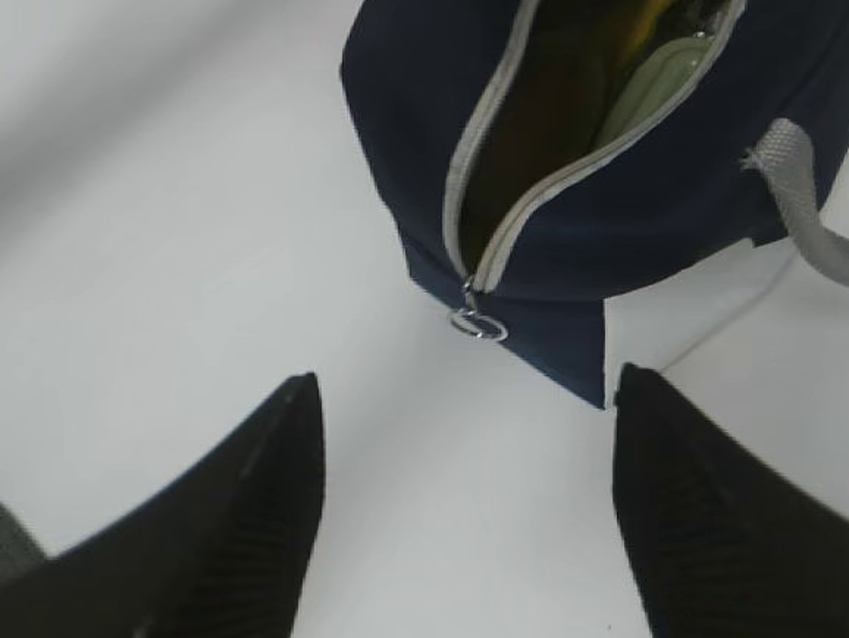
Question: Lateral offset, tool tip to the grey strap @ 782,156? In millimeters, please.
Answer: 95 mm to the right

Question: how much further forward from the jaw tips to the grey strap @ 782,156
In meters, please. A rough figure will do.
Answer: roughly 0.11 m

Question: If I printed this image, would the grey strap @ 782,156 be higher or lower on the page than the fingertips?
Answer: higher

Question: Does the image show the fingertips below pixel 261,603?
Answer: no

